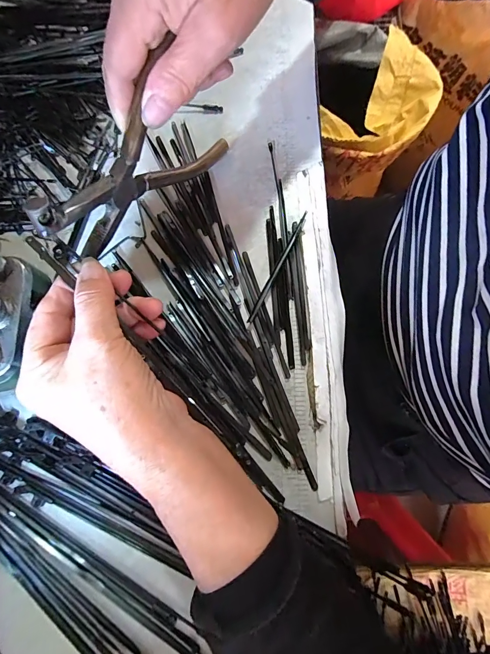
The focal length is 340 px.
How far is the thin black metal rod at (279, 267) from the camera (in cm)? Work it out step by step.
Edges: (306, 216), (247, 325)
True span ~ 9.2 cm
Apparent span = sqrt((306 - 247)**2 + (325 - 216)**2) = 124 px
Distance = focal length * true span / apparent span = 340 * 9.2 / 124 = 25.2 cm
